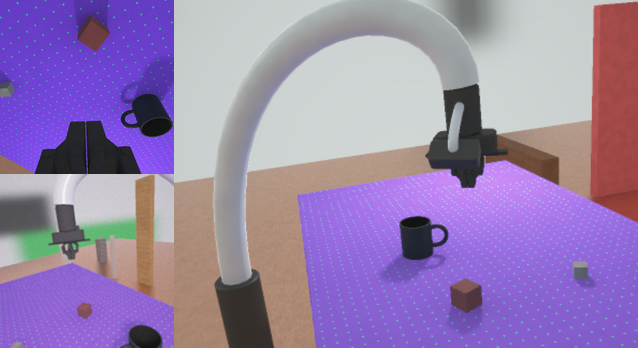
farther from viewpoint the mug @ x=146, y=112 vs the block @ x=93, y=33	the mug
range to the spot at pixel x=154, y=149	542 millimeters
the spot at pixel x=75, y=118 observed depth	435 millimeters
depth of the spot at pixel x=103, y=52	314 millimeters
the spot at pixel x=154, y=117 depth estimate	326 millimeters
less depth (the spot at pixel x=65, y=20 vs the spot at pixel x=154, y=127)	the spot at pixel x=65, y=20
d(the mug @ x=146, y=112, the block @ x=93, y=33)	211 millimeters
